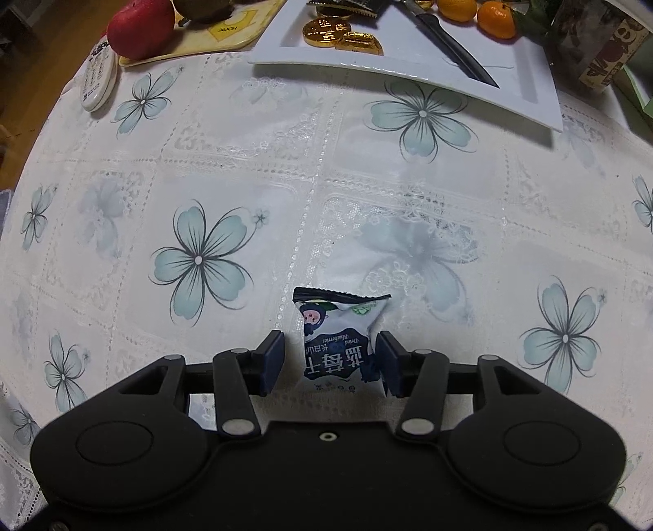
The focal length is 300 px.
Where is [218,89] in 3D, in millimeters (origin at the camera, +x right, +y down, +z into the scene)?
(-92, -146, 209)

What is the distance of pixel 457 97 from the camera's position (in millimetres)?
189

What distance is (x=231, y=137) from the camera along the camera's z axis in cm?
19.9

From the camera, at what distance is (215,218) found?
0.19 metres

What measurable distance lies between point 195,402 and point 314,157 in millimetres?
176

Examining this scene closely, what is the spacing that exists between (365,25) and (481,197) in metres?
0.18

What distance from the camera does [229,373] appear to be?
8.7cm

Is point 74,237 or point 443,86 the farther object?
point 74,237

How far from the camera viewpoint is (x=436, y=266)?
0.563 ft

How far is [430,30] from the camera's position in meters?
0.19

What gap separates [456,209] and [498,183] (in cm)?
3.9

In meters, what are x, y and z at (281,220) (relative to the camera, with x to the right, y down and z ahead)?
(-0.030, -0.028, 0.184)

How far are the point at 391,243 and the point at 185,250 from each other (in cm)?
13.3

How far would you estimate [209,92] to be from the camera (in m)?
0.21

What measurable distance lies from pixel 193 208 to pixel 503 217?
0.678 feet

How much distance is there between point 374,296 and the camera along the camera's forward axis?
0.17 meters

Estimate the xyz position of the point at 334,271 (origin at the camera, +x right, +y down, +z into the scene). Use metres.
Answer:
(0.003, 0.003, 0.176)

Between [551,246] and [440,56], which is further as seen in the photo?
[440,56]

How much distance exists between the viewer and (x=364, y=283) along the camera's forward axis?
174 millimetres

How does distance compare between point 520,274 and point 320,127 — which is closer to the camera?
point 520,274

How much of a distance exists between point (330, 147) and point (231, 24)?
19.9 cm
